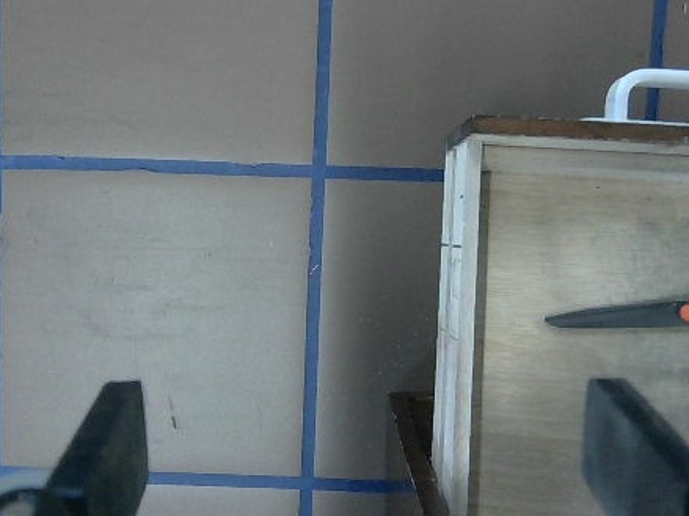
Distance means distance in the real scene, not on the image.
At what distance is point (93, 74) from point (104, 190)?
0.09 m

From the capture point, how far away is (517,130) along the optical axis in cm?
35.6

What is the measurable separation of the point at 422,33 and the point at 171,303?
10.67 inches

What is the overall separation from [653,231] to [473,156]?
132mm

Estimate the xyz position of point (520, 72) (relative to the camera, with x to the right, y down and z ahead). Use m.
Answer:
(0.128, -0.136, 0.533)

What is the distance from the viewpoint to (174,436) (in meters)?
0.55

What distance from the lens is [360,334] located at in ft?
1.79

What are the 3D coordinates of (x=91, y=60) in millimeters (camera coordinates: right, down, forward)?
(-185, -145, 517)

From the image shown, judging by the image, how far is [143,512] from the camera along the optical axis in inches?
21.65

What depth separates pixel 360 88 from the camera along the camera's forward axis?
0.53 metres

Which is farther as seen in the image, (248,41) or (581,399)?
(248,41)

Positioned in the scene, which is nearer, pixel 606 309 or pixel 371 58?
pixel 606 309

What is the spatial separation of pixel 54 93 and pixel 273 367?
0.851 feet

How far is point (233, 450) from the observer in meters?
0.55

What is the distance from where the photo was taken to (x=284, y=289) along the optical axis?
539mm

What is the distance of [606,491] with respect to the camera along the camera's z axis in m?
0.14

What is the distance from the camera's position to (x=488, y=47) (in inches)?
20.87

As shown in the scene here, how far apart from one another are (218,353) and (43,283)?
140mm

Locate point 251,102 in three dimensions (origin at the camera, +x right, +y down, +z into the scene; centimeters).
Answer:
(-6.8, -11.4, 52.5)

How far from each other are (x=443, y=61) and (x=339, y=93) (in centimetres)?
7.9

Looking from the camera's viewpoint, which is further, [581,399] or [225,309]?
[225,309]
